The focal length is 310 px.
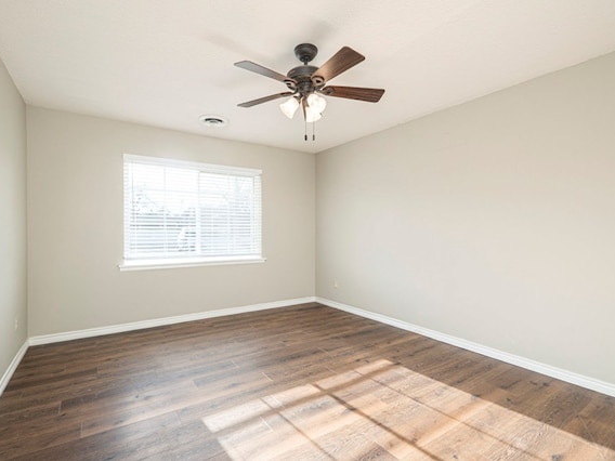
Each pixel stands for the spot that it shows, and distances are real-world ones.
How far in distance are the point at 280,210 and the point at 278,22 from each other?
3096 mm

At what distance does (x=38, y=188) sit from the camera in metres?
3.12

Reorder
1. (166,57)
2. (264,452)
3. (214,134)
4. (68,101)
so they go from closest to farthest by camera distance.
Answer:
(264,452) < (166,57) < (68,101) < (214,134)

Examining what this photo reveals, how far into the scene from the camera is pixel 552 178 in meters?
2.66

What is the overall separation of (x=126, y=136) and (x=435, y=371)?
4.15 m

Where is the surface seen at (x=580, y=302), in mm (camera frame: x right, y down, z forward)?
(2145, 568, 2515)

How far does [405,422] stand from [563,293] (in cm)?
174

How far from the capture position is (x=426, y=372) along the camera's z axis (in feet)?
8.79

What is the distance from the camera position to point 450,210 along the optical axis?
3359 mm

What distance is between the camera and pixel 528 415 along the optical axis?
2.09 m

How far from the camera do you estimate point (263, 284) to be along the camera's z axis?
4.66 m

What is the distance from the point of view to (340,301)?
4740 millimetres

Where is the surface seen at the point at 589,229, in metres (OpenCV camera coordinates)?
(2.17, 0.00, 2.47)

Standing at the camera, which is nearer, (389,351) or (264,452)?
(264,452)

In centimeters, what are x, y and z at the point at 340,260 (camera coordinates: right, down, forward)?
(50, 46, 474)

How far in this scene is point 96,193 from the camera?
3.43 m

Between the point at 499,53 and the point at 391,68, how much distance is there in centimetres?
77

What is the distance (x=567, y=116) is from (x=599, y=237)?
994mm

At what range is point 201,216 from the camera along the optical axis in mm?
4214

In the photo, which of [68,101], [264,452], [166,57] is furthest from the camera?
[68,101]

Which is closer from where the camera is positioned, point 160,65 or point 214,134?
point 160,65

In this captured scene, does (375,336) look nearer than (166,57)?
No

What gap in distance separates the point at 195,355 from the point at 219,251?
173 centimetres
